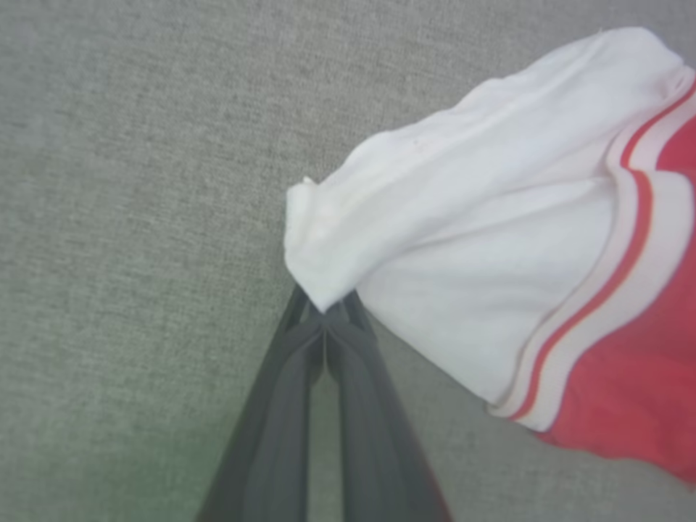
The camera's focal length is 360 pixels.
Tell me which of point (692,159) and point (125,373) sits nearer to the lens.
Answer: Point (125,373)
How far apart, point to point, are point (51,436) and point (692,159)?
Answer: 233 millimetres
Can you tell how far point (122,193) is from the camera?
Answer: 101 millimetres
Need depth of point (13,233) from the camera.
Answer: 95 millimetres
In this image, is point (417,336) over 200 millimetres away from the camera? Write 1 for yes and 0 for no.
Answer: 0
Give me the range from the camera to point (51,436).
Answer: 92 millimetres
